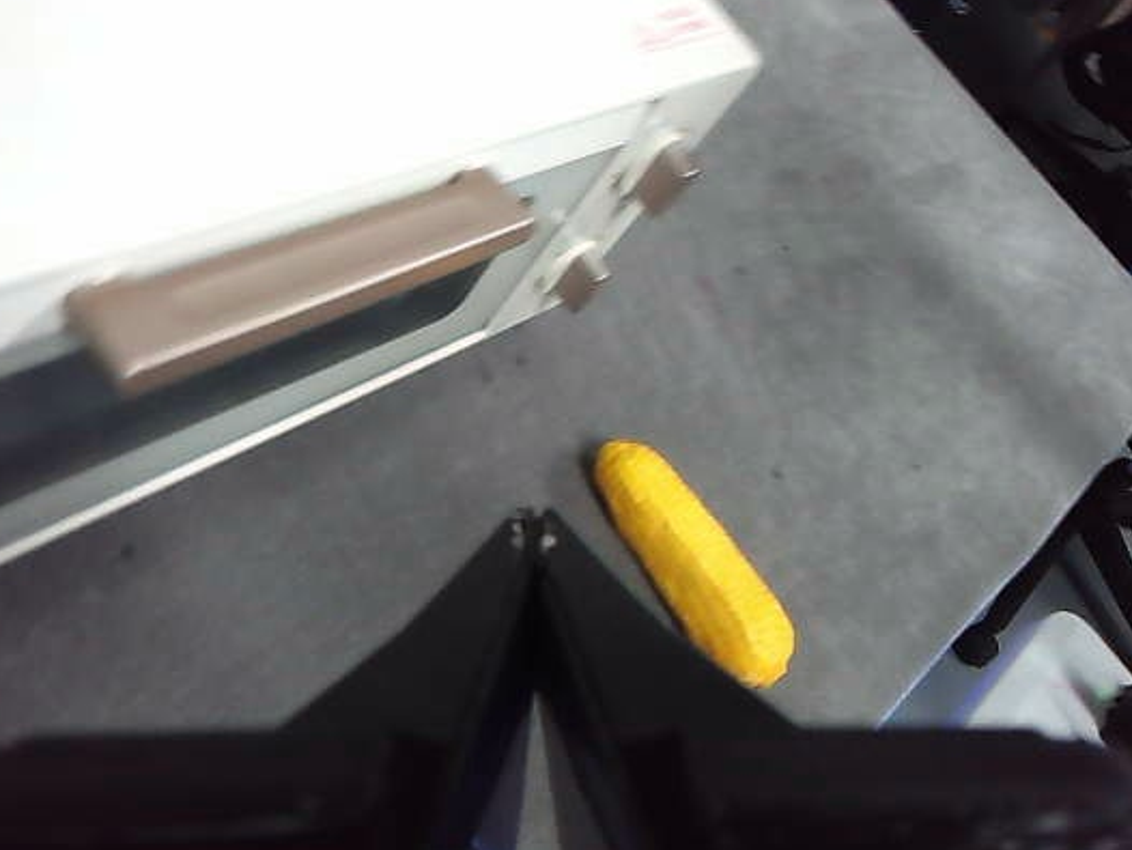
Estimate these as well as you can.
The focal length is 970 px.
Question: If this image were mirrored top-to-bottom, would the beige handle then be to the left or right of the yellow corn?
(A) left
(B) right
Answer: A

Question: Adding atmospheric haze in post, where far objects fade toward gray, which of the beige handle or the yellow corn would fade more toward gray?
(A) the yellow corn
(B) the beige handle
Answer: A

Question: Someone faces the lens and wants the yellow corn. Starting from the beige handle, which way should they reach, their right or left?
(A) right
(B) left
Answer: B

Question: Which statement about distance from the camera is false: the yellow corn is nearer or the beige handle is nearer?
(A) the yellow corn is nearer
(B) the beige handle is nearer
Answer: A

